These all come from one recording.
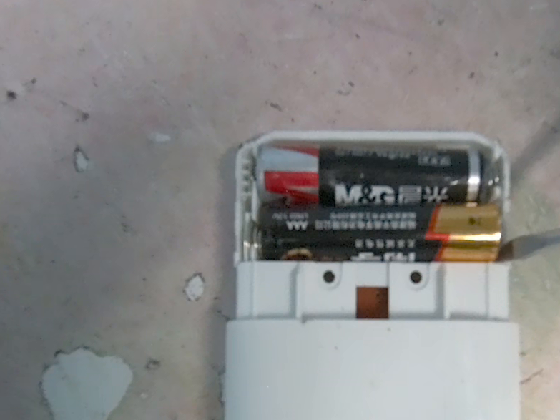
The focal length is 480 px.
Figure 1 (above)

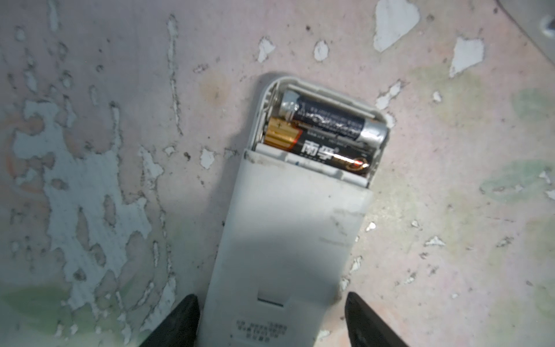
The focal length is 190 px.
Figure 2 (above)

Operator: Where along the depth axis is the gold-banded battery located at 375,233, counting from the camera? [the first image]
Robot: About 8.9 cm from the camera.
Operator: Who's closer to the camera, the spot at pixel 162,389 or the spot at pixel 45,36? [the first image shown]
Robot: the spot at pixel 162,389
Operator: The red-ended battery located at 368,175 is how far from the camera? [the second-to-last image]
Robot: Somewhere near 9.3 cm.
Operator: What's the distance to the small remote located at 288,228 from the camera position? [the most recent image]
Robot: Looks like 7.6 cm.
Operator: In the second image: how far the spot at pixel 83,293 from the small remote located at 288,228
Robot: They're about 10.7 cm apart.
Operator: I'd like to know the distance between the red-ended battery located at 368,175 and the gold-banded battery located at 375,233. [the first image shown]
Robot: It's about 1.1 cm.
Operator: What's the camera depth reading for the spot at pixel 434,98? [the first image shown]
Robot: Its depth is about 10.5 cm.
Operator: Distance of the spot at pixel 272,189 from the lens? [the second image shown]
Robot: It's 7.3 cm away.
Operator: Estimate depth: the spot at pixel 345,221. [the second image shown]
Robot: It's about 7.7 cm away.
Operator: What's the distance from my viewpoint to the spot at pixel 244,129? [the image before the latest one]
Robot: Roughly 11.1 cm from the viewpoint.
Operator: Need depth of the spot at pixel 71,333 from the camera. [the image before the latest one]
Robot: The spot at pixel 71,333 sits about 10.7 cm away.
